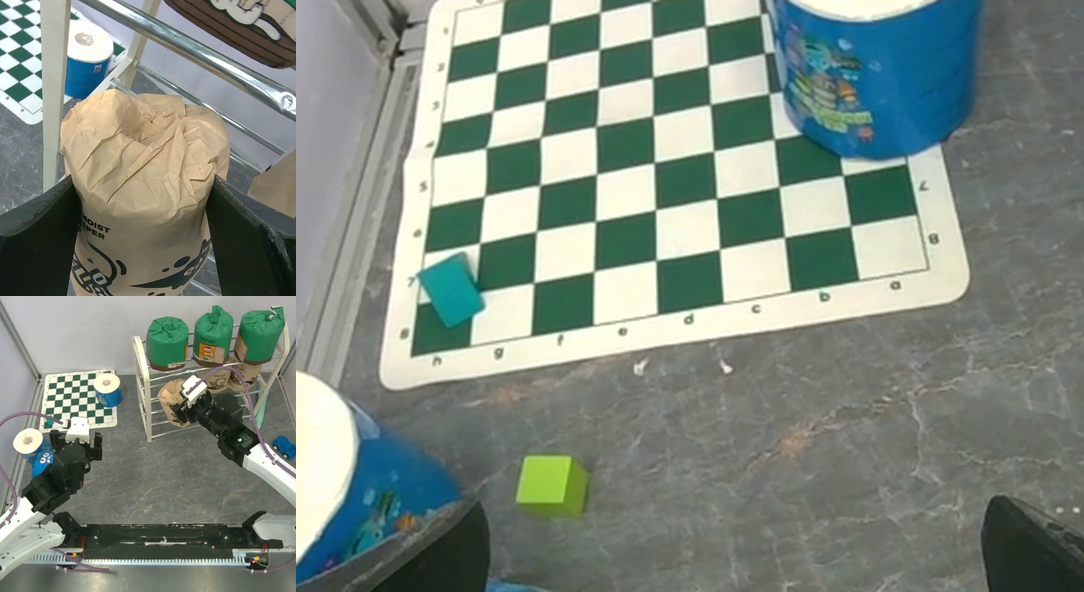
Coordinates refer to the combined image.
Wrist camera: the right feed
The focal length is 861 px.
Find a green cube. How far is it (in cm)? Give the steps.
Pixel: (552, 483)
Endpoints: (516, 484), (587, 484)
Size in the image = 587 − 516 = 71 px
Real size ≈ 3.4 cm
Depth = focal length × real size ÷ size in the image = 861 × 3.4 ÷ 71 = 41.2 cm
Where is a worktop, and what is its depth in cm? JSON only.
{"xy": [923, 533], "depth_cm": 39.3}
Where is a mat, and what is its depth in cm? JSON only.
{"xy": [667, 177], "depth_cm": 51.5}
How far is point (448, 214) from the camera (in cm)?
53.6
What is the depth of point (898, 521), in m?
0.398
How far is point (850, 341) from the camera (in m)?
0.444
